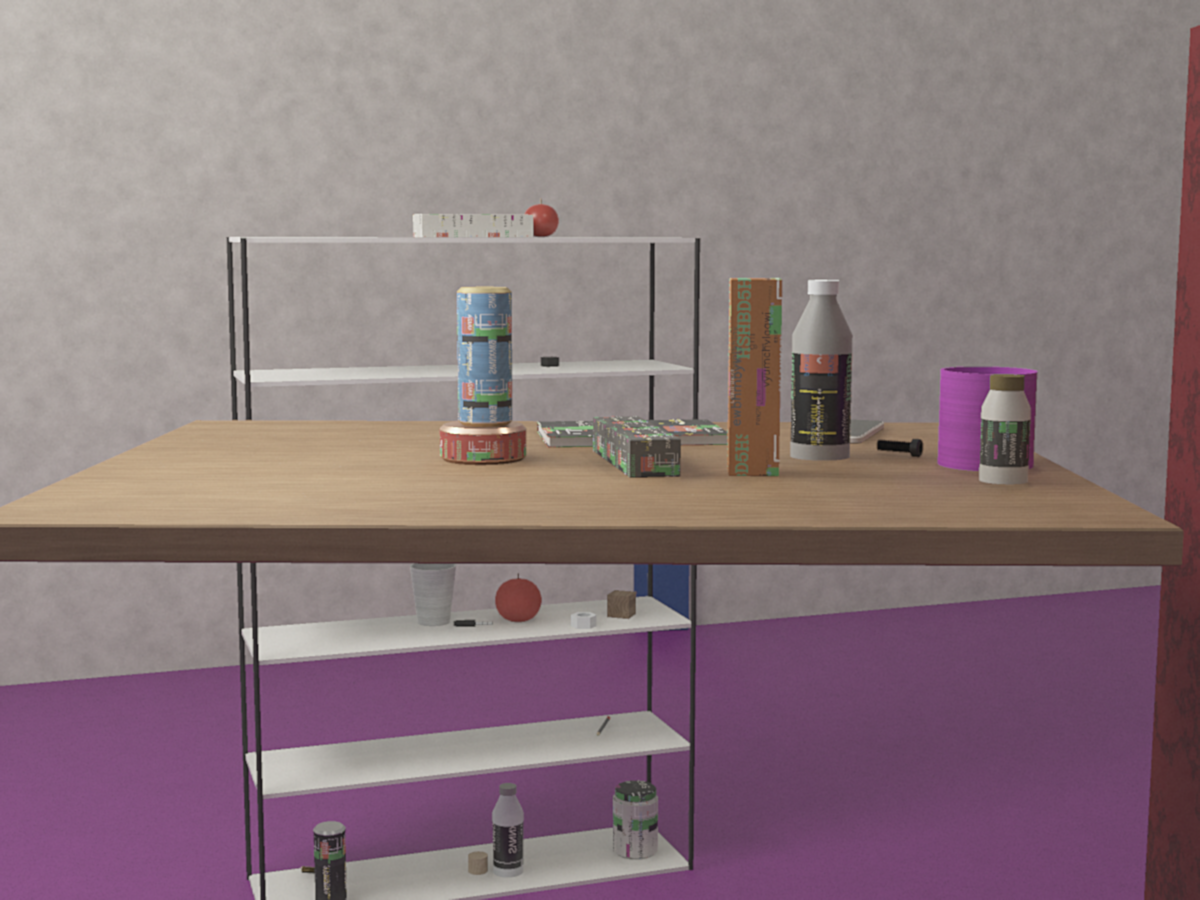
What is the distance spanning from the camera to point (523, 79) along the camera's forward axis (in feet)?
13.537

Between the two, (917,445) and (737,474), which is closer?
(737,474)

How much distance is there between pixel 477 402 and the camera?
1.489 meters

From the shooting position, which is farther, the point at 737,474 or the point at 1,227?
the point at 1,227

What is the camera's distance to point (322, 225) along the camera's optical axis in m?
4.004

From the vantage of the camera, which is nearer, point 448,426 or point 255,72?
point 448,426

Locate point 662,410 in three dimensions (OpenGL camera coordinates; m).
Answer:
(0.177, 0.112, -4.383)

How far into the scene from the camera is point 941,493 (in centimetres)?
133.0

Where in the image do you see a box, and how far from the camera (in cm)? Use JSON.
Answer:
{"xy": [637, 447], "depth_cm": 140.6}

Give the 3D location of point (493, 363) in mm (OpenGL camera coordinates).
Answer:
(-102, 83, -1485)

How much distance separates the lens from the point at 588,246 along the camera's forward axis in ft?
13.934

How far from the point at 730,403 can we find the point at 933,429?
44.0 centimetres

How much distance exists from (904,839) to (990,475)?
5.584 ft

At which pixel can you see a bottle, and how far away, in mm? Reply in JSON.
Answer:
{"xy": [1005, 431], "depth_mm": 1373}

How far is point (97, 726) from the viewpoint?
357.2 centimetres

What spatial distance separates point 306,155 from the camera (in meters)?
3.967

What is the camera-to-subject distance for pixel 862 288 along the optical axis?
4.539 metres

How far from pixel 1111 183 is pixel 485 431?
378.8 cm

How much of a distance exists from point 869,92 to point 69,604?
261.7cm
